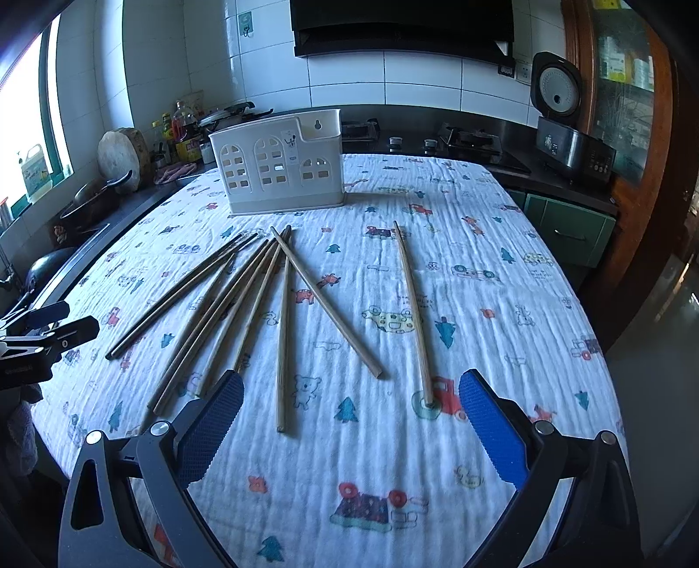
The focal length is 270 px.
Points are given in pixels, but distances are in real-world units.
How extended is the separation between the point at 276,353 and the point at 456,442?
14.9 centimetres

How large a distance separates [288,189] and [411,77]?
962mm

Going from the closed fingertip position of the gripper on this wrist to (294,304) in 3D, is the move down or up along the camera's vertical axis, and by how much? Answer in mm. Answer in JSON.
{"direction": "up", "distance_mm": 30}

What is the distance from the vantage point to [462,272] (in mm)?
265

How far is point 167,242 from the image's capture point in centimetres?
37.0

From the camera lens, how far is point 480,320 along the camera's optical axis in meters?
0.22

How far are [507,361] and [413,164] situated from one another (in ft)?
1.65

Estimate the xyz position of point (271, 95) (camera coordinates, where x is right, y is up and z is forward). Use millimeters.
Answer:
(-359, 943, 962)

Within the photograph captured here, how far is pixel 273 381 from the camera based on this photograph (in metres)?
0.19

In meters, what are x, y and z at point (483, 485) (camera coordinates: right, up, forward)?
(0.084, -0.116, 0.121)

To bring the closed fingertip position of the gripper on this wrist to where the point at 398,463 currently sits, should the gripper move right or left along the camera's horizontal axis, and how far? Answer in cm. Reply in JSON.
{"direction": "right", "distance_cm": 3.0}

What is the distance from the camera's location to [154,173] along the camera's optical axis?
770 millimetres

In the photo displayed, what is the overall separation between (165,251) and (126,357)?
20.1 centimetres

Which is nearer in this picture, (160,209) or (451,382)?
(451,382)

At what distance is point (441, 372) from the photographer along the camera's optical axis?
0.608ft

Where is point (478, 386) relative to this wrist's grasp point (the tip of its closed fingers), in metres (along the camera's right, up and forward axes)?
(0.049, 0.002, -0.037)

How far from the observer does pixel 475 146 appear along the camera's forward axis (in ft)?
2.45

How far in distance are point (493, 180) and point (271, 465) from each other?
62.0cm

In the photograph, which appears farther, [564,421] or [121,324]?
[121,324]

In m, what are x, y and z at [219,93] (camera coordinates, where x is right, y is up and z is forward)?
(-0.645, 1.027, 0.945)

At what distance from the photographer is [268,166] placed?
343 millimetres

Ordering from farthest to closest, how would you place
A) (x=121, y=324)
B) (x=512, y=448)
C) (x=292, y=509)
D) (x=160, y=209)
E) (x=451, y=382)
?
1. (x=160, y=209)
2. (x=121, y=324)
3. (x=451, y=382)
4. (x=292, y=509)
5. (x=512, y=448)

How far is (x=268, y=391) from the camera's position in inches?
7.14

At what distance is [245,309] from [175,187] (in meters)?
0.85

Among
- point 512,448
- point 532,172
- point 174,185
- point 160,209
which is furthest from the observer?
point 174,185

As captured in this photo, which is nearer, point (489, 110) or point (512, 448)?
point (512, 448)

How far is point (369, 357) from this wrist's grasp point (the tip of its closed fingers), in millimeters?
69
